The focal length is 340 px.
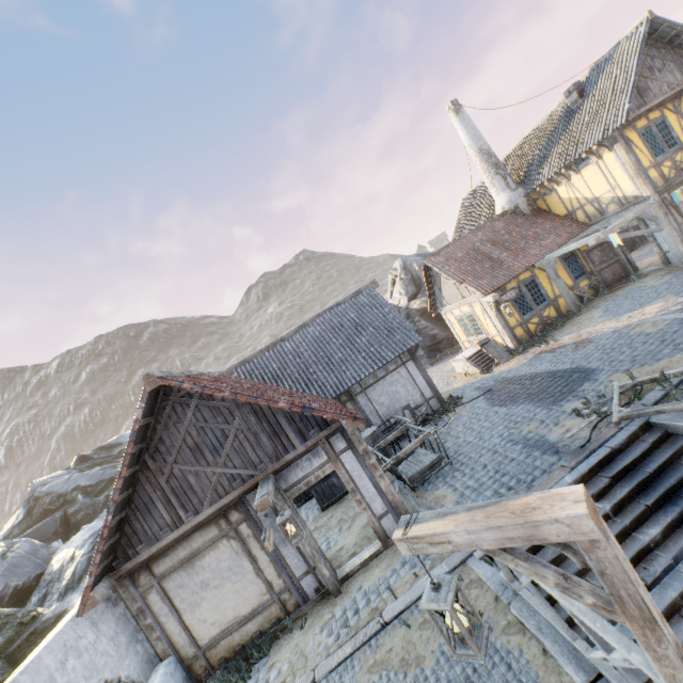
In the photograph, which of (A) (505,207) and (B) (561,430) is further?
(A) (505,207)

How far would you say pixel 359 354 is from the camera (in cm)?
1334

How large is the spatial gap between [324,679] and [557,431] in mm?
6963

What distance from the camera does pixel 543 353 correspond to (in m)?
13.2

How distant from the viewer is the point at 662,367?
8.20 meters

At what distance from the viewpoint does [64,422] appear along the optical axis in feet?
262

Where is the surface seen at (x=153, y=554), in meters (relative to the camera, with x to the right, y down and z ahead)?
(-3.90, 4.41, 7.08)

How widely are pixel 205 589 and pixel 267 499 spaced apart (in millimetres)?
3137

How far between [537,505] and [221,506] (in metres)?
6.56

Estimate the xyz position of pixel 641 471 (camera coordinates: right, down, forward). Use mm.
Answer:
(5550, 2395, 6309)

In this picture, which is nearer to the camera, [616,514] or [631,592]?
[631,592]

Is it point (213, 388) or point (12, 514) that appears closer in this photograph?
point (213, 388)

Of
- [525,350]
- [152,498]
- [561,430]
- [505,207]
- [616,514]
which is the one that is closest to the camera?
[616,514]

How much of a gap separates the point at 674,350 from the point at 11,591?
23376mm

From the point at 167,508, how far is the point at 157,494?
0.35m

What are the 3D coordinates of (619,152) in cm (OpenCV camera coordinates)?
(1084, -738, 1331)

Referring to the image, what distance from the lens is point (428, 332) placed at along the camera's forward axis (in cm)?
2355

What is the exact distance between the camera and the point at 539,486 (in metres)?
6.84

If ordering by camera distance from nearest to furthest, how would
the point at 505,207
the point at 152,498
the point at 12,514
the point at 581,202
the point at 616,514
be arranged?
the point at 616,514, the point at 152,498, the point at 581,202, the point at 505,207, the point at 12,514

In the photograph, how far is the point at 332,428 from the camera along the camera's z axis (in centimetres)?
762

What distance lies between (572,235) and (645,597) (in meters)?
17.3

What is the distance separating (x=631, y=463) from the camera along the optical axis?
21.2 ft

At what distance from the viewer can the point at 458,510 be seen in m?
2.74
